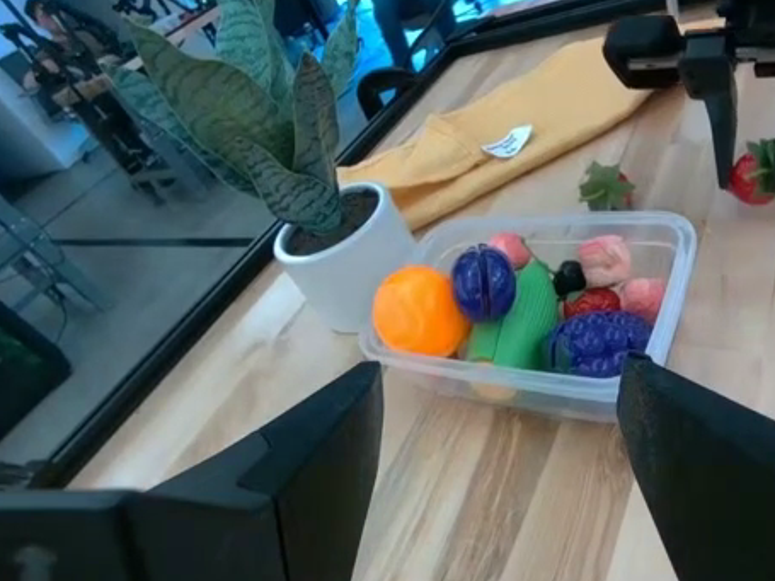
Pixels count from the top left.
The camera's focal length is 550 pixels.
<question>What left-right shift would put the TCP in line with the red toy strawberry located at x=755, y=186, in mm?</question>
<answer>169 mm right</answer>
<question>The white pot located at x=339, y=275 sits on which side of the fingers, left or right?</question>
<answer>left</answer>
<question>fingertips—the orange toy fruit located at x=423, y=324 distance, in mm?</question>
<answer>188 mm</answer>
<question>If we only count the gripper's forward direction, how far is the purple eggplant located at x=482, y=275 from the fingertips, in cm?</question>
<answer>16.8 cm</answer>
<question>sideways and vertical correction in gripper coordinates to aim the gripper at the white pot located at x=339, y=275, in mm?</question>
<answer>84 mm left, 67 mm down</answer>
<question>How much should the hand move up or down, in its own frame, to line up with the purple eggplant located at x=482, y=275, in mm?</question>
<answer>34 mm down</answer>
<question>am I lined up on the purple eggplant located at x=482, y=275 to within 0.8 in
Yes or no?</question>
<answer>no</answer>
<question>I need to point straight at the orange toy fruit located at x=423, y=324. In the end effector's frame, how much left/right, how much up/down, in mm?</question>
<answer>22 mm left, 64 mm down</answer>
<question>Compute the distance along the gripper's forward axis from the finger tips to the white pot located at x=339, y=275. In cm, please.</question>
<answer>26.4 cm</answer>
